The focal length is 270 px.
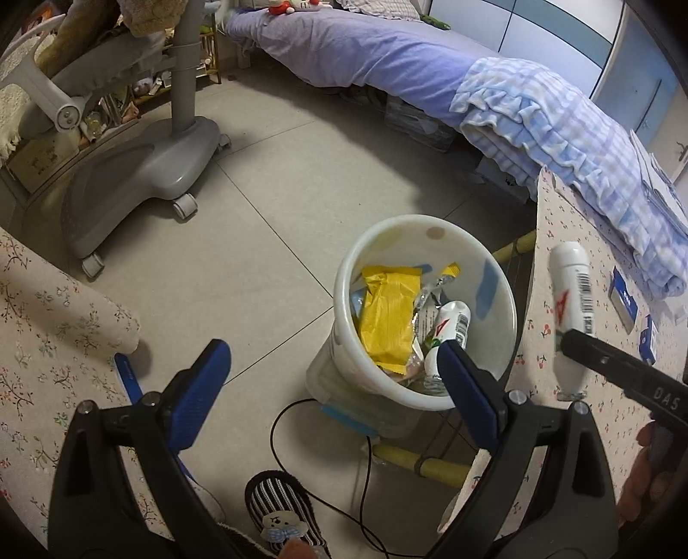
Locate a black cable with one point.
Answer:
[271,436]

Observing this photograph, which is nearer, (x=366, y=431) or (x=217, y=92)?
(x=366, y=431)

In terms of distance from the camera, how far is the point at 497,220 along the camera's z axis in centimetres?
71.6

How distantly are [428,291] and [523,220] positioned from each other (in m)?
0.752

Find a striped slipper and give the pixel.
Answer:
[280,516]

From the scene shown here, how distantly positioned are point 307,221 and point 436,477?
57.6cm

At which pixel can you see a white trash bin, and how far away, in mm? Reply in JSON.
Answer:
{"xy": [494, 337], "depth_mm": 231}

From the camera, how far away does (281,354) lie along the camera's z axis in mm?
472

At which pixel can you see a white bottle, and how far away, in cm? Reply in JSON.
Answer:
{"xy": [447, 331], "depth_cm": 25.7}

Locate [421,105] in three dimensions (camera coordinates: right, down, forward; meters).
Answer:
(0.233, -0.437, 0.574)

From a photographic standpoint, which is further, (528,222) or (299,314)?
(528,222)

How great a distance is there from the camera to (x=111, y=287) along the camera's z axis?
48.5 centimetres

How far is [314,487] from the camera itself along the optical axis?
1.157ft

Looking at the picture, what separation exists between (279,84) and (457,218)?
1.042 m

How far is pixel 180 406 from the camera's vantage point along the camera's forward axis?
0.064 m

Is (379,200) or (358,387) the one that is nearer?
(358,387)

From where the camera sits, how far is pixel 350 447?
1.304ft

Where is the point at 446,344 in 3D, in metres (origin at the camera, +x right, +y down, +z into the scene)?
(0.048, 0.031, 0.102)

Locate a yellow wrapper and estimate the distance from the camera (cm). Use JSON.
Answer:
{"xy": [389, 314], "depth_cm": 26.7}

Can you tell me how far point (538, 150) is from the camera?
361mm

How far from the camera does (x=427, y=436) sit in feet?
1.371

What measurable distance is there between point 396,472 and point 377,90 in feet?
4.025
